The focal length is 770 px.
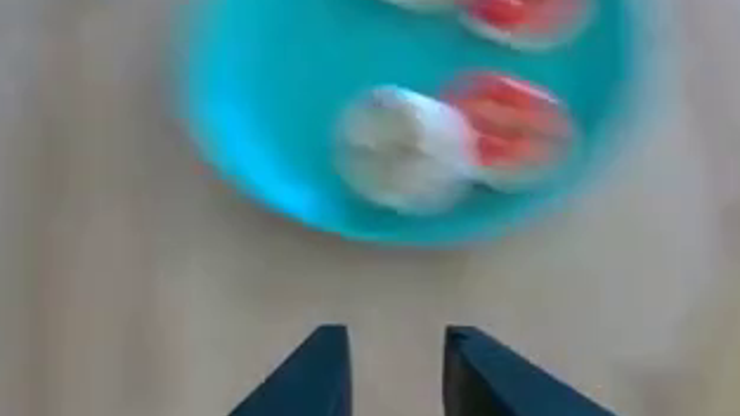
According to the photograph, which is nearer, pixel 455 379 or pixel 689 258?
pixel 455 379

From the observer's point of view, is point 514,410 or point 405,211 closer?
point 514,410

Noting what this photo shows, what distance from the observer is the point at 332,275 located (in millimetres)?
318

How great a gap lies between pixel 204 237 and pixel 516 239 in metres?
0.131

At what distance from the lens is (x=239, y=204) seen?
1.092ft

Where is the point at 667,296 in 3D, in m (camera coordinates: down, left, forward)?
(0.035, -0.117, 0.306)

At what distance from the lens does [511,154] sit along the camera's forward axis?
311mm

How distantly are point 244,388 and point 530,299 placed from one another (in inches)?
4.68

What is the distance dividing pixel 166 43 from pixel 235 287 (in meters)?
0.129

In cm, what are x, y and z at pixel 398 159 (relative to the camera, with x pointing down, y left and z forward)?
(-1.9, -1.1, 30.8)

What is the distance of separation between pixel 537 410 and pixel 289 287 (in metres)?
0.243

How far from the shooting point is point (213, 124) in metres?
0.326

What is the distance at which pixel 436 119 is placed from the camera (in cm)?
30.8

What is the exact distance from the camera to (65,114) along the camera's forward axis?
1.168 ft

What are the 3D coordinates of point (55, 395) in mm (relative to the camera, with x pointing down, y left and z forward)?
(76, 127, 304)

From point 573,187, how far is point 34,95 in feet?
0.818

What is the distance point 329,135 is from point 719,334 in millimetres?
176

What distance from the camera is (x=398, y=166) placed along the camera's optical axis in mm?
308

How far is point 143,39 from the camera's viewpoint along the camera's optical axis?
1.216 feet

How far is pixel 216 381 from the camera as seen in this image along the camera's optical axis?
30.3 cm
